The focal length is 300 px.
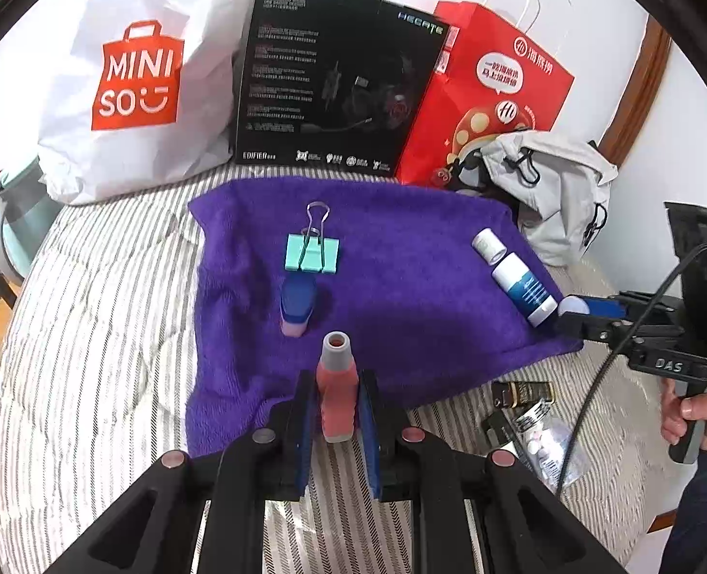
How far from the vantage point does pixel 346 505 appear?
0.458ft

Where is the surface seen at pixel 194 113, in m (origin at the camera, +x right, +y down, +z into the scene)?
(-0.148, -0.168, 0.217)

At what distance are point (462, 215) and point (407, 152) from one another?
11.0 centimetres

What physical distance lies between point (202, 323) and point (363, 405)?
109 mm

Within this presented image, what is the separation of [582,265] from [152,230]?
650 mm

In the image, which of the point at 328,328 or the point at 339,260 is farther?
the point at 339,260

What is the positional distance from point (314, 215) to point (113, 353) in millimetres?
213

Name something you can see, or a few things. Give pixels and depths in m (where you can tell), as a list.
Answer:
- purple towel [413, 276]: 0.267 m
- white-and-blue bottle [517, 279]: 0.270 m
- white shopping bag [118, 79]
- small blue-and-pink case [295, 308]: 0.175 m
- dark gold-trimmed tube [525, 393]: 0.212 m
- teal binder clip [313, 253]: 0.235 m

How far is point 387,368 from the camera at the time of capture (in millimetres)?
202

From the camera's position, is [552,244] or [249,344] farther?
[552,244]

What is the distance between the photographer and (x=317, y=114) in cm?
29.7

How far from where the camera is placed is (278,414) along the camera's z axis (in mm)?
85

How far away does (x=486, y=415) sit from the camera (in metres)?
0.201

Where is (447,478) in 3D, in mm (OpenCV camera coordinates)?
(23, 44, 56)

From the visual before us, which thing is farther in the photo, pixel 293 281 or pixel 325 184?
pixel 325 184

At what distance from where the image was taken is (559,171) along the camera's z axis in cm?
29.8

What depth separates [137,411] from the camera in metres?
0.138

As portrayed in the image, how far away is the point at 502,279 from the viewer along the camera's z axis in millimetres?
283
